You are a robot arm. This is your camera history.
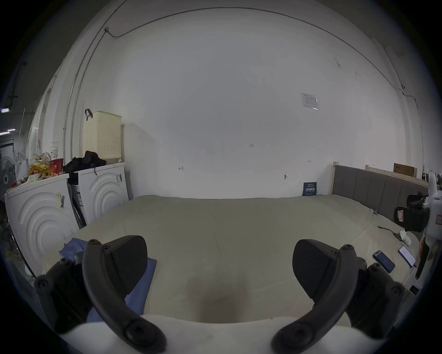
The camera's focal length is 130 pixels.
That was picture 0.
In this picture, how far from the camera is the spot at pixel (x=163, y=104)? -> about 1063 mm
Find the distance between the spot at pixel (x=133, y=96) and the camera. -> about 1046 mm
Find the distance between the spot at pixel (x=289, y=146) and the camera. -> about 1090 mm
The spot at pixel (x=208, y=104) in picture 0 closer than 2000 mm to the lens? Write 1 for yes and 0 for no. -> 1
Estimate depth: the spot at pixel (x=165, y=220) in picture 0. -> about 702 mm
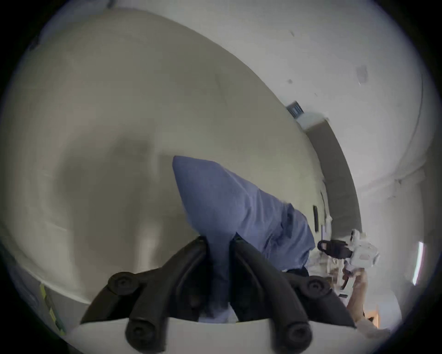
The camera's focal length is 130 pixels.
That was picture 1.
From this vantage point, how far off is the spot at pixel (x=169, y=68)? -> about 225 mm
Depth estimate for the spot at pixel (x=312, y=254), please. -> about 441 mm
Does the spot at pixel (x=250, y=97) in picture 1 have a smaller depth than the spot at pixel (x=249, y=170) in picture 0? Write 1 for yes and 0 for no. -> 1
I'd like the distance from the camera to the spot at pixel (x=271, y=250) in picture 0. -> about 455 mm
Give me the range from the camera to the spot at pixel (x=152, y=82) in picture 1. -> about 187 mm
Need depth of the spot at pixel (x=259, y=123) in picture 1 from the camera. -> about 402 mm
